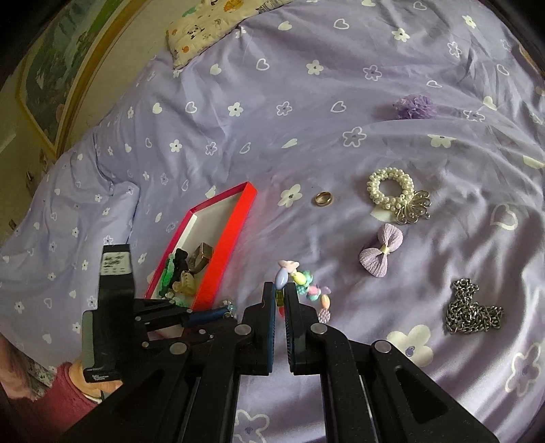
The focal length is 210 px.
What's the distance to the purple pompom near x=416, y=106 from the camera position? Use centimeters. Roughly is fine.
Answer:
23 centimeters.
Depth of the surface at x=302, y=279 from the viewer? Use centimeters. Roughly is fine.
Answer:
The surface at x=302, y=279 sits about 13 centimeters away.
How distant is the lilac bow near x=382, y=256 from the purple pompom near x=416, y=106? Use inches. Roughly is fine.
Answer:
Straight line: 11 inches.
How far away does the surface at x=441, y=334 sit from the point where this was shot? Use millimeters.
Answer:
About 106 millimeters.
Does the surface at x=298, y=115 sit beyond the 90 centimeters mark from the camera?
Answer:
no
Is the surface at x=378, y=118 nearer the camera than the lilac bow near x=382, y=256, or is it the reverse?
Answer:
The lilac bow near x=382, y=256 sits closer.
